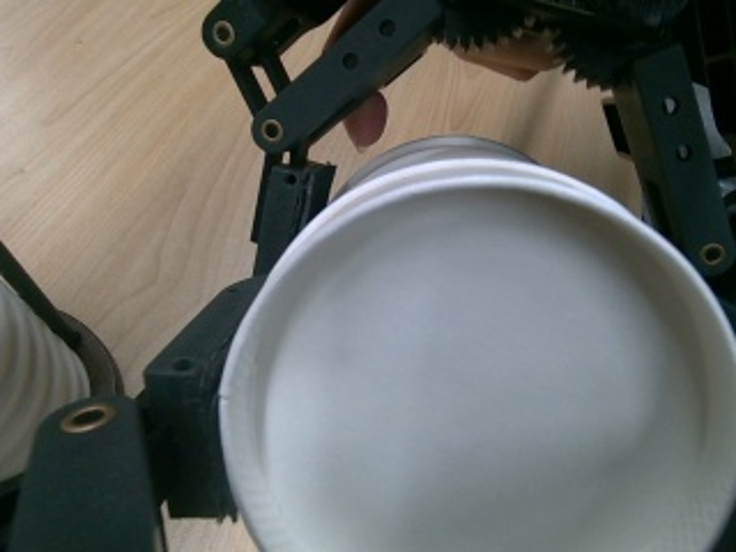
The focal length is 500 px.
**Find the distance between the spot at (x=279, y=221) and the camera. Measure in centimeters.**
11.4

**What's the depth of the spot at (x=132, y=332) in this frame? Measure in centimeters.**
23.6

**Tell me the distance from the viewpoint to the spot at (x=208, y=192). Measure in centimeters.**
28.2

